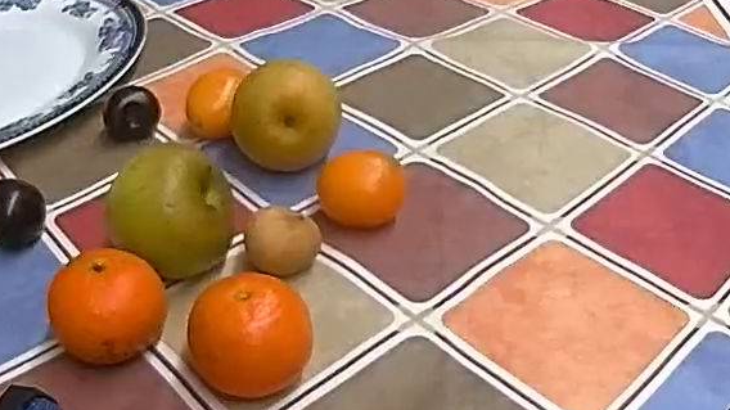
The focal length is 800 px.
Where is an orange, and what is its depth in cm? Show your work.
Position in the image: (251, 325)
Endpoints: (186, 336), (312, 336)
Apparent size = 312 − 186 = 126 px
Actual size ≈ 4.0 cm
Distance = focal length × actual size ÷ apparent size = 800 × 4.0 ÷ 126 = 25.4 cm
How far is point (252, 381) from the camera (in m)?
0.23
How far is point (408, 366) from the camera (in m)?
0.26
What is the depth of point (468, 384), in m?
0.25
